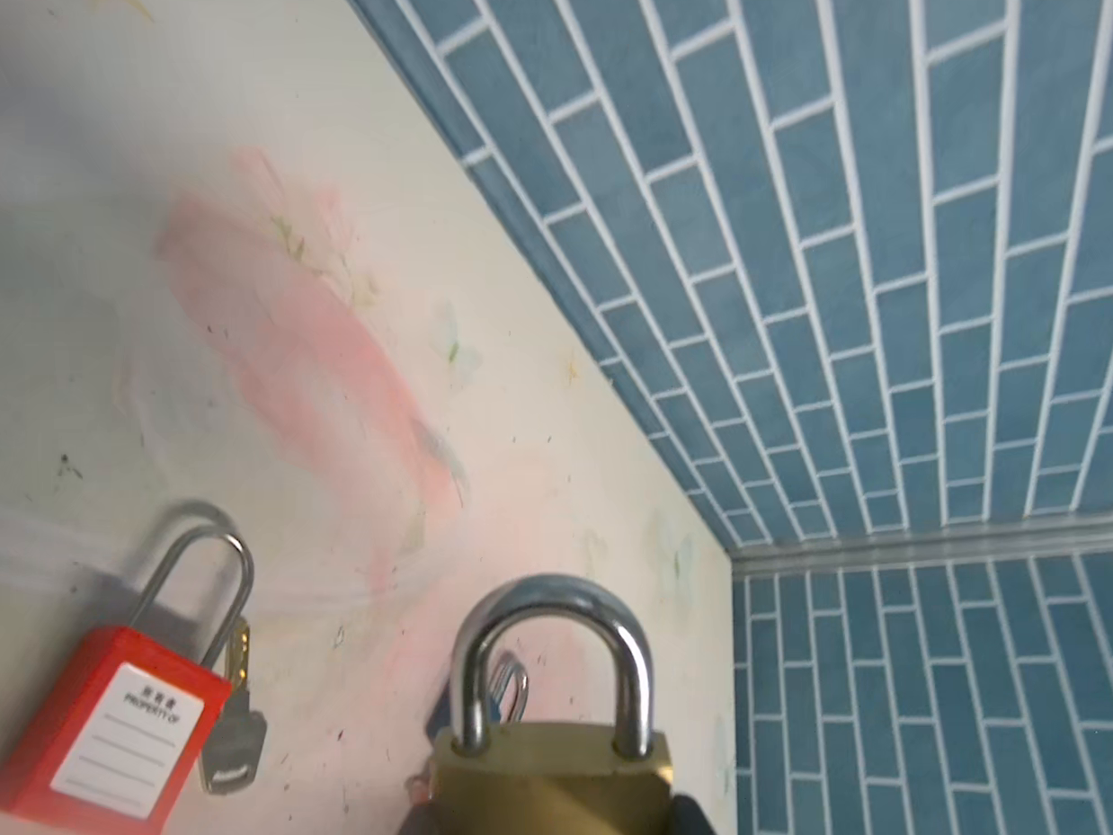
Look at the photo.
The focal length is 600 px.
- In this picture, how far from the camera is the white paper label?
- 16.4 centimeters
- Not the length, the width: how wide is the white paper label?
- 2.6 centimeters
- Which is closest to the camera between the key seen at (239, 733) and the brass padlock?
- the brass padlock
